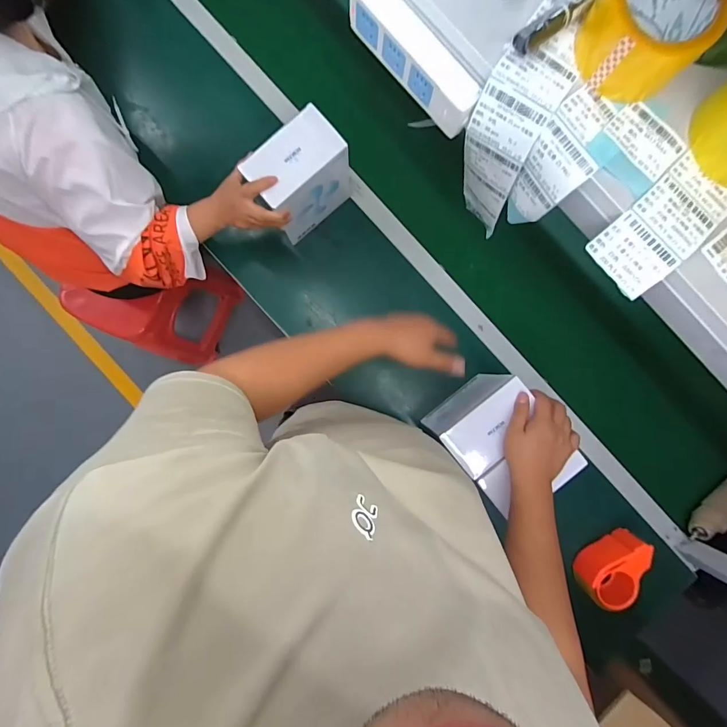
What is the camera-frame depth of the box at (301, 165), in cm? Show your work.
Edge pixels: (266, 205), (343, 138)
Actual size across the line of sight: about 19.0 cm
Size in the image = sqrt((343 - 266)^2 + (205 - 138)^2) = 102 px
Focal length: about 390 px
Distance = focal length * actual size / size in the image = 390 * 19.0 / 102 = 72.6 cm
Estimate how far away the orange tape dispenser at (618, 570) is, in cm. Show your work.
Edge pixels: (635, 535), (593, 601)
Actual size across the line of sight: about 15.5 cm
Size in the image = sqrt((635 - 593)^2 + (601 - 535)^2) = 78 px
Distance = focal length * actual size / size in the image = 390 * 15.5 / 78 = 77.5 cm
